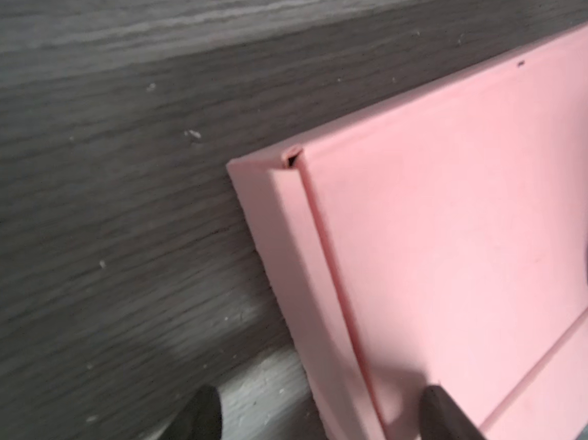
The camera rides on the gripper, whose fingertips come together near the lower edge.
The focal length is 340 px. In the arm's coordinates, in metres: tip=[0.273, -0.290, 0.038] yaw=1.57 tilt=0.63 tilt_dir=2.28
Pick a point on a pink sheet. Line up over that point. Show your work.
Pink sheet: pixel (435, 218)
Where the gripper would land: (274, 365)
Error right in the picture ~ 0.027 m
Error up in the picture ~ 0.050 m
Picture right, in the arm's axes = (cos(yaw), sin(yaw)) = (cos(1.57), sin(1.57)) = (0.001, 1.000)
Picture up, in the arm's axes = (-sin(yaw), cos(yaw)) = (-1.000, 0.001)
Move = error right * picture right + error up * picture up = 0.027 * (0.001, 1.000) + 0.050 * (-1.000, 0.001) = (-0.050, 0.027) m
Goal = tip + move = (0.273, -0.290) + (-0.050, 0.027) = (0.223, -0.263) m
Distance to move = sqrt((-0.050)**2 + 0.027**2) = 0.057 m
Lined up to begin with (within 0.02 m)? 0.057 >= 0.02, so no
